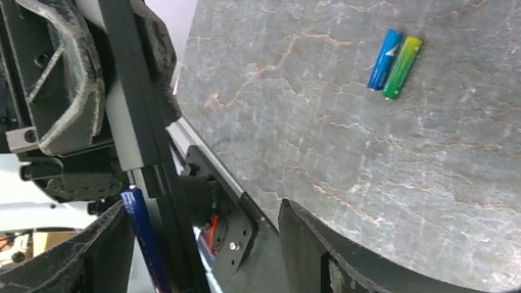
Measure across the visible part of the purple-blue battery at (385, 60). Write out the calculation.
Physical size ≈ 4.2 cm
Opposite edges: (374, 90), (396, 32)
Size in the image = √((396 - 374)² + (90 - 32)²) = 62 px
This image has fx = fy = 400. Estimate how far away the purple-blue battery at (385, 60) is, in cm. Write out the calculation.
Distance = focal length · physical size / size in the image = 400 · 4.2 / 62 = 27.1 cm
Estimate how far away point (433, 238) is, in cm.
24.8
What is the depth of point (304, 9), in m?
0.380
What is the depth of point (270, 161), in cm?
40.9
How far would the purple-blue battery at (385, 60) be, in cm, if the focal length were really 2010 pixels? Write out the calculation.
Distance = focal length · physical size / size in the image = 2010 · 4.2 / 62 = 136.2 cm
